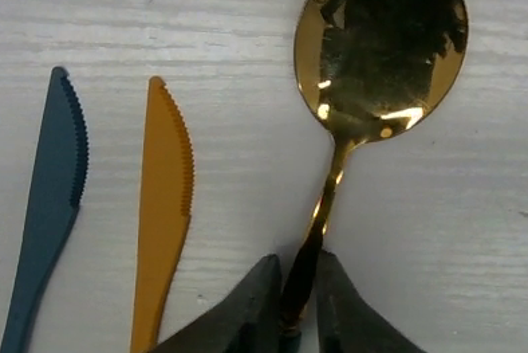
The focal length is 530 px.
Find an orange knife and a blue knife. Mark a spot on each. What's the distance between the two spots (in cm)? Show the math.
Orange knife: at (164, 207), depth ≈ 14.5 cm
Blue knife: at (51, 193), depth ≈ 14.5 cm
Offset in the image plane ≈ 3.2 cm
Depth offset = 14.5 - 14.5 = 0.0 cm
Distance = √(offset in the image plane² + depth offset²) = √(3.2² + 0.0²) = 3.2 cm
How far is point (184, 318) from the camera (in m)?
0.155
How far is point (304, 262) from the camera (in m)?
0.147
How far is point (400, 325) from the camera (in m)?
0.153
